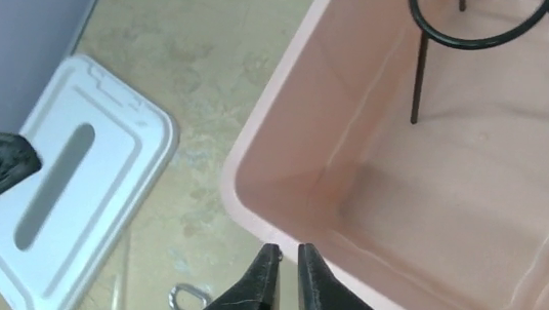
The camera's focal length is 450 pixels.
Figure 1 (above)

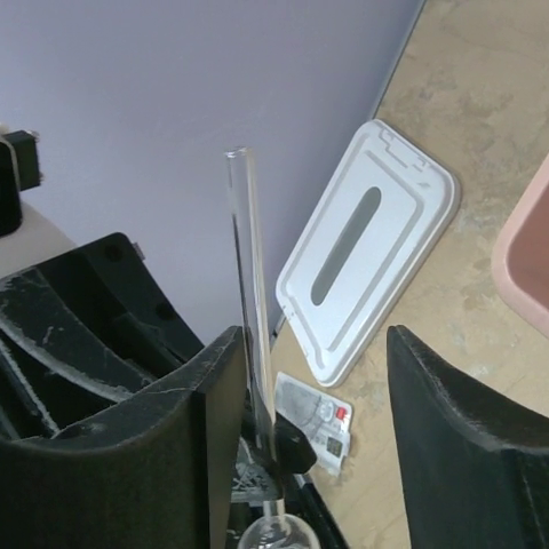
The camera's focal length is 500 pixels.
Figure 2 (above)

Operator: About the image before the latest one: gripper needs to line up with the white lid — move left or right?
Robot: left
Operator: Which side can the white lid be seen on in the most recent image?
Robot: right
